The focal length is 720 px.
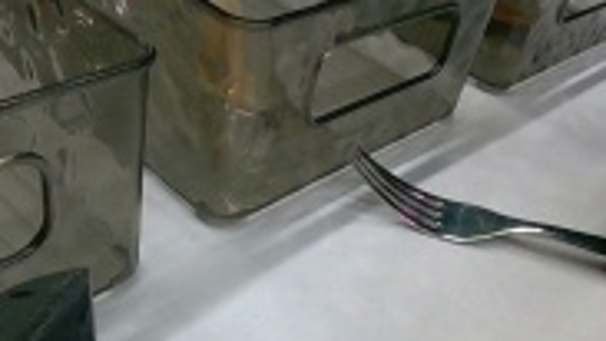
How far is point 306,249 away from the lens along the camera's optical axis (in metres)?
0.247

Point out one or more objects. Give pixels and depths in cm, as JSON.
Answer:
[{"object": "fork", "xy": [601, 249], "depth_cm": 26.3}]

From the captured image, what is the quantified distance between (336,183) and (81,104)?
130 mm

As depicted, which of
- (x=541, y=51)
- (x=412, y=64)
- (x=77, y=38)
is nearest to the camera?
(x=77, y=38)

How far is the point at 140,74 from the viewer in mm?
179

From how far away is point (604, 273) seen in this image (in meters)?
0.267

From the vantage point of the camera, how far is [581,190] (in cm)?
31.0

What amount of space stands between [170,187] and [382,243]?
3.11 inches

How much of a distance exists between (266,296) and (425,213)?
77mm

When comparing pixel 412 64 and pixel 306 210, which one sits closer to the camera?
pixel 306 210

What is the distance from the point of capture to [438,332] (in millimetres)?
227

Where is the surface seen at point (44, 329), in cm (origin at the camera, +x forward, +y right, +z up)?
(8.0, -3.0, -1.8)

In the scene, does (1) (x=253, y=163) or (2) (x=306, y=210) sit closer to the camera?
(1) (x=253, y=163)

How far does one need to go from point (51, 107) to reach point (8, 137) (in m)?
0.012

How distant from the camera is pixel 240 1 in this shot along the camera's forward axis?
0.399 metres

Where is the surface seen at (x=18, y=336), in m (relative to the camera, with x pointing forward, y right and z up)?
(0.077, -0.031, -0.018)

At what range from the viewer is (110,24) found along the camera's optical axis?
0.193m

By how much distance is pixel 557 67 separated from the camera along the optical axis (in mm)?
406
